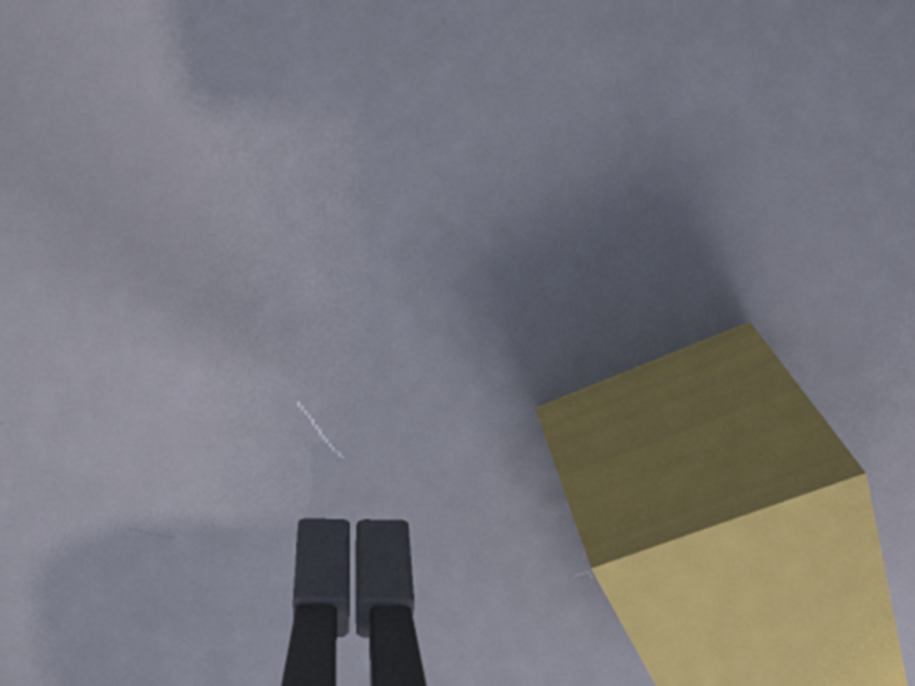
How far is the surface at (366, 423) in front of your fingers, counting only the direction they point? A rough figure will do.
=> 3 centimeters.
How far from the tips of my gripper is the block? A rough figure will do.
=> 6 centimeters.
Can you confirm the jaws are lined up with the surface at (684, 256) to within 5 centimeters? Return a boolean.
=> False
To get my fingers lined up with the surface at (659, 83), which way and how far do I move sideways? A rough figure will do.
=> Right 5 centimeters.
